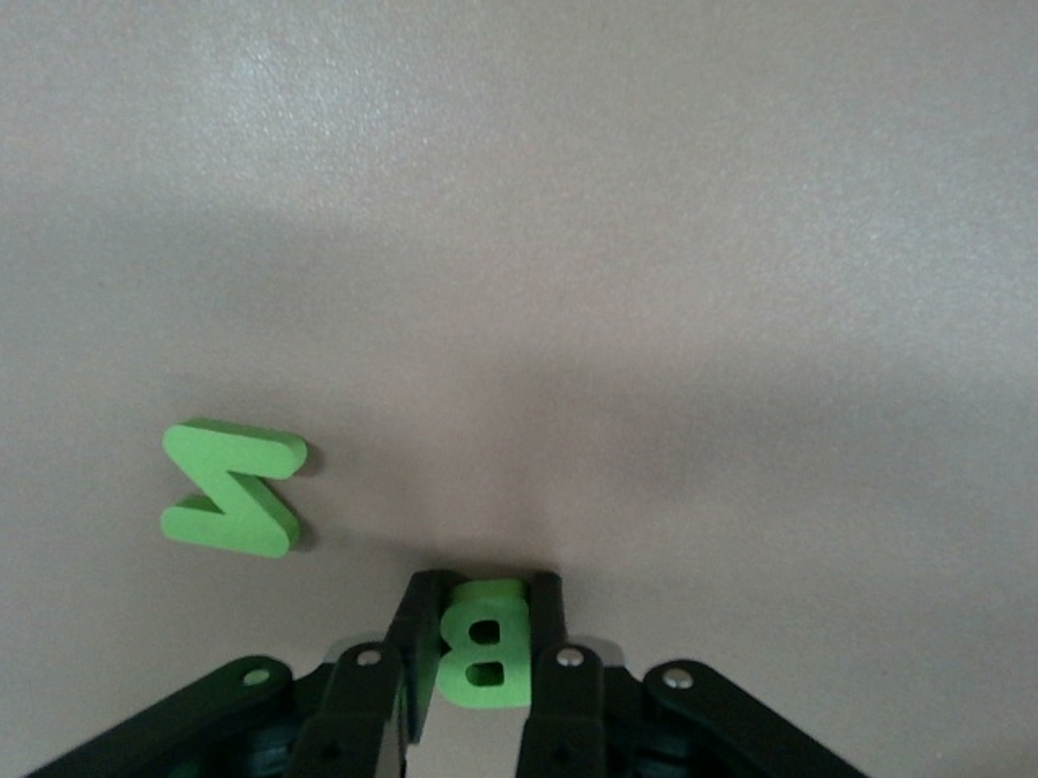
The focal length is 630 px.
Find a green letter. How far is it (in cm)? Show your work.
Location: (239, 517)
Endpoints: (222, 548), (240, 424)
Apparent span = sqrt((240 - 222)^2 + (548 - 424)^2) = 125 px
True span: about 3.0 cm
Depth = focal length * true span / apparent span = 630 * 3.0 / 125 = 15.1 cm
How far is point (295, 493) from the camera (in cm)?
15.5
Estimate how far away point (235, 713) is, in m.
0.10
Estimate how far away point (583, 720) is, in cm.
9.3
